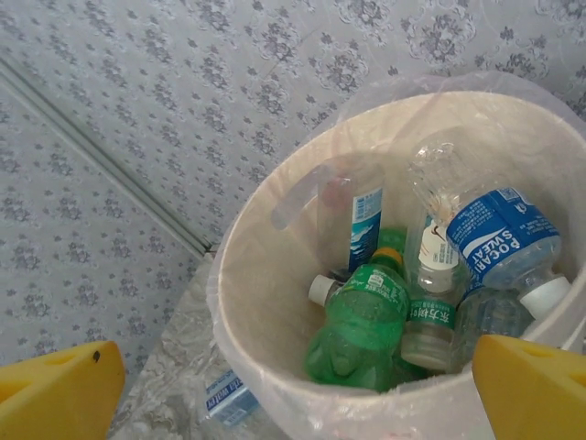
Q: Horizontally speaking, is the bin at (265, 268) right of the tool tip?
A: No.
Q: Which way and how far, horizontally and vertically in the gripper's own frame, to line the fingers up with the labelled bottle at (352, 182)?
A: 5.3 centimeters right; 3.6 centimeters down.
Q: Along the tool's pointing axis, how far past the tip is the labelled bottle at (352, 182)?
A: 24.0 centimeters.
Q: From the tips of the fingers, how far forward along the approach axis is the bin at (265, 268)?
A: 22.6 centimeters.
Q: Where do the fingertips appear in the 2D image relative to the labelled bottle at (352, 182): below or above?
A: Below.
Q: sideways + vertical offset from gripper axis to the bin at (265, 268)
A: 2.8 centimeters left; 11.8 centimeters down.
